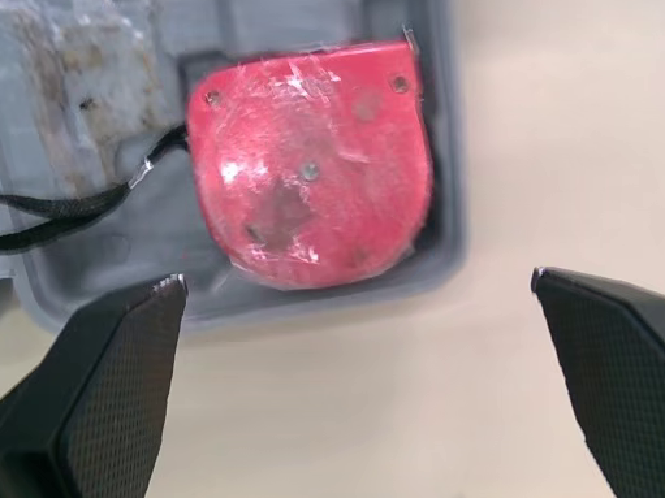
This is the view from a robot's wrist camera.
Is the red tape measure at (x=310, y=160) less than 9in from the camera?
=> yes
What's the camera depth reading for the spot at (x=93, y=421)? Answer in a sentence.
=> It's about 2.4in away.
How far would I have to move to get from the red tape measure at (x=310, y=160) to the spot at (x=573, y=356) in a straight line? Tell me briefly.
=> About 3.0in, straight-line.
